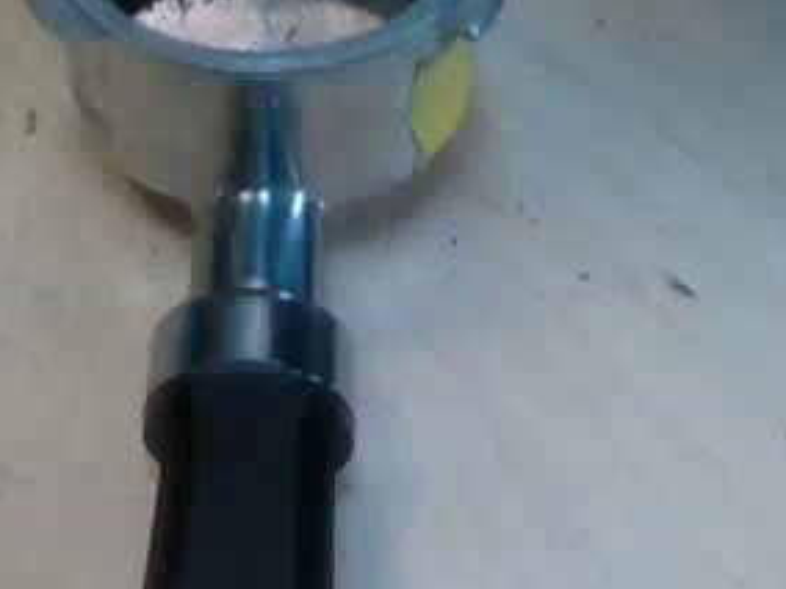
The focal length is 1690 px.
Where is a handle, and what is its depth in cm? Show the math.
Pixel: (253, 441)
Opposite edges: (153, 521), (330, 530)
Size in the image = sqrt((330 - 153)**2 + (530 - 521)**2) = 177 px
Actual size ~ 2.0 cm
Depth = focal length * actual size / size in the image = 1690 * 2.0 / 177 = 19.1 cm
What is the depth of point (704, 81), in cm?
26.5
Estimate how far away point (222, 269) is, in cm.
21.5
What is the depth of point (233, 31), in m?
0.247
